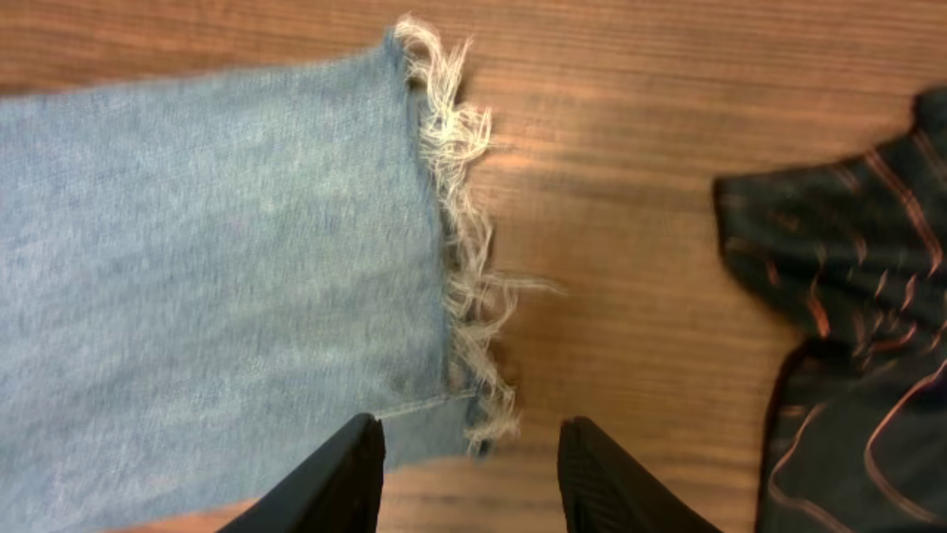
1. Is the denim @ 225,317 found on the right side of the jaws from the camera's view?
no
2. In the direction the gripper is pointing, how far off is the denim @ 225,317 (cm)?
7.3 cm
